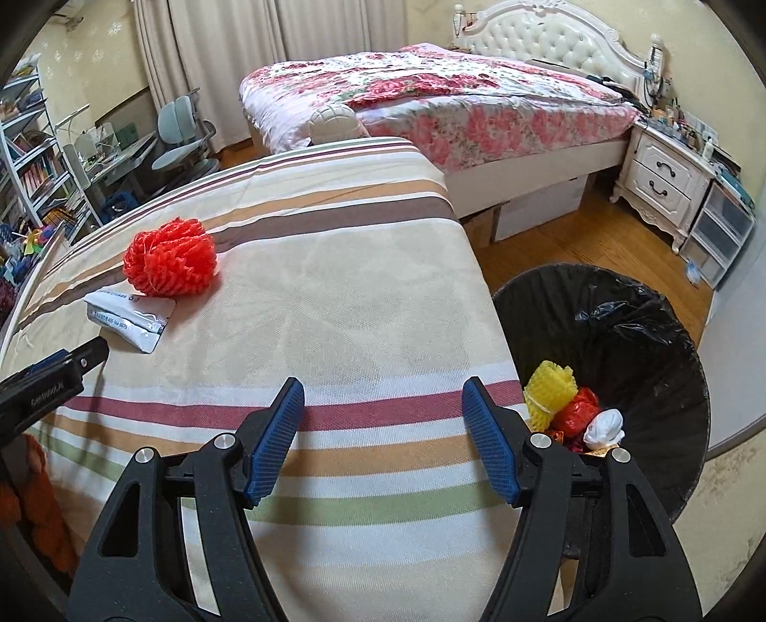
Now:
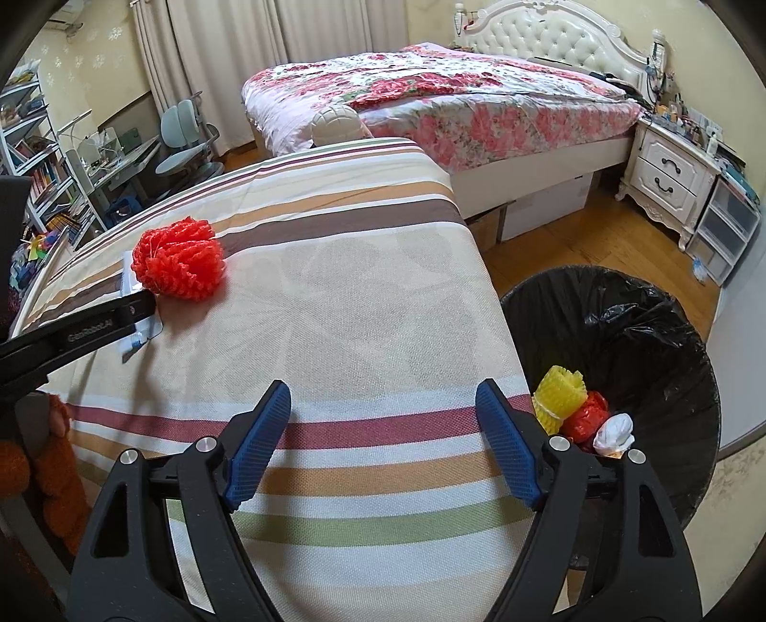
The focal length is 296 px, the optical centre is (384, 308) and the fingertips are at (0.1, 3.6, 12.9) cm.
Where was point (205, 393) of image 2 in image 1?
[205, 378]
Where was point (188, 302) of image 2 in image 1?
[187, 294]
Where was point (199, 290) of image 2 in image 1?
[196, 283]
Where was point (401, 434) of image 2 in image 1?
[395, 415]
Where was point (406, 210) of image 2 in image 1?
[401, 206]
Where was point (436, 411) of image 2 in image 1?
[428, 394]
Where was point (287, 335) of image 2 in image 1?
[287, 323]
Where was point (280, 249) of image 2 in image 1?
[280, 243]
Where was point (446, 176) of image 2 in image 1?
[442, 176]
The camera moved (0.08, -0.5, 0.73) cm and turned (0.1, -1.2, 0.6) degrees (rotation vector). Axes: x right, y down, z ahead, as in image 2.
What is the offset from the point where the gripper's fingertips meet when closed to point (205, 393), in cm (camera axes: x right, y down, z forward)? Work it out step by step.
In image 1: (205, 378)
Lens distortion: too large to triangulate
Depth by eye ≈ 12.6 cm
Right of the camera ≈ -9.1 cm
Down from the camera ≈ 4.3 cm
From the fingertips = (right, down, depth) − fingertips = (-9.1, 4.3, 12.6) − (0.1, 3.6, 12.9) = (-9.2, 0.7, -0.3) cm
Between the fingers? no
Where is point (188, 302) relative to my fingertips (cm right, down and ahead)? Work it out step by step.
In image 1: (187, 294)
Lens distortion: too large to triangulate
Depth by eye ≈ 16.9 cm
Right of the camera ≈ -13.3 cm
Down from the camera ≈ -0.5 cm
From the fingertips = (right, down, depth) − fingertips = (-13.3, -0.5, 16.9) − (0.1, 3.6, 12.9) = (-13.4, -4.1, 4.0) cm
Between the fingers? no
